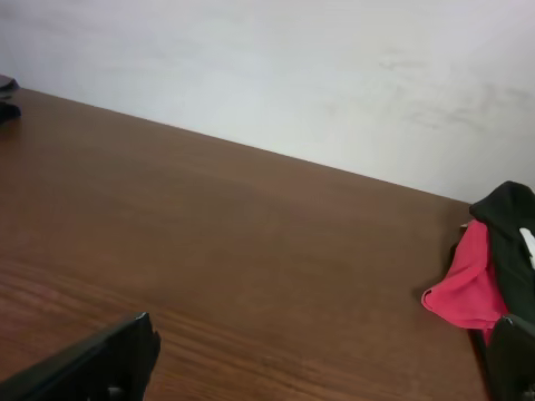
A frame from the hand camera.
Prompt: What is the distance between the camera and the red garment near (466, 286)?
(A) 8.2 cm
(B) 38.3 cm
(C) 17.8 cm
Response: (B) 38.3 cm

Prompt: how much left or right till im lined up with the red garment near (466, 286)
(A) 15.2 cm right
(B) 15.2 cm left
Response: (A) 15.2 cm right

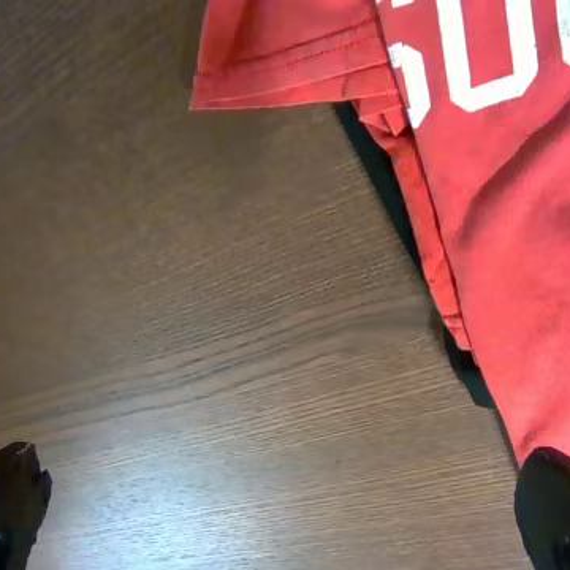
Prompt: What is the distance between the camera and the dark garment near (388, 178)?
(A) 41.1 cm
(B) 151.0 cm
(C) 78.8 cm
(D) 21.5 cm
Response: (D) 21.5 cm

Prompt: how much left or right till im lined up with the dark garment near (388, 178)
(A) 4.4 cm left
(B) 4.4 cm right
Response: (B) 4.4 cm right

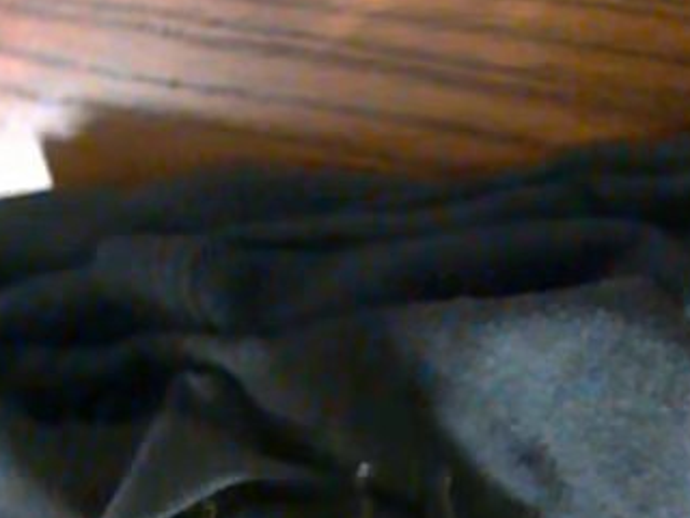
Prompt: What is the distance between the camera and the crumpled black T-shirt near (583, 352)?
(A) 15.5 cm
(B) 25.8 cm
(C) 9.3 cm
Response: (C) 9.3 cm

Prompt: how much left or right till im lined up with the crumpled black T-shirt near (583, 352)
(A) 2.4 cm right
(B) 2.4 cm left
Response: (A) 2.4 cm right

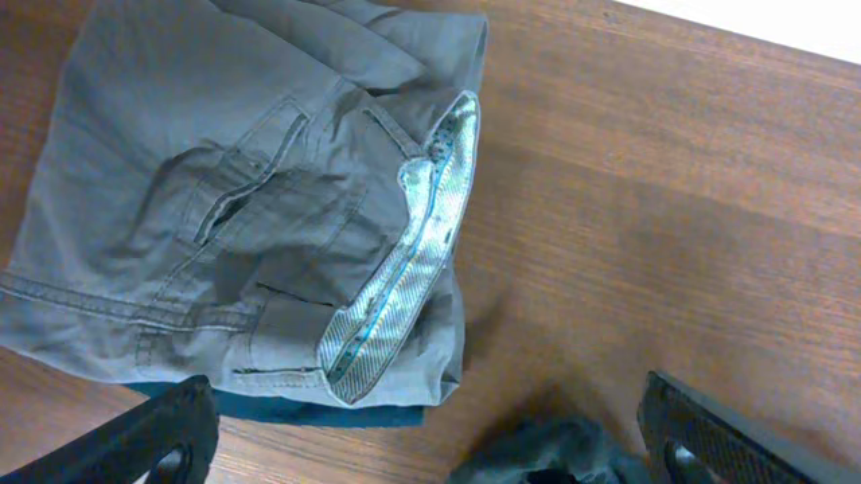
Prompt: What is the distance between the camera and the black T-shirt near (552, 459)?
(A) 13.7 cm
(B) 6.6 cm
(C) 28.2 cm
Response: (C) 28.2 cm

Prompt: how much left or right till im lined up with the folded grey garment near (244, 202)
(A) 11.6 cm right
(B) 11.6 cm left
Response: (B) 11.6 cm left

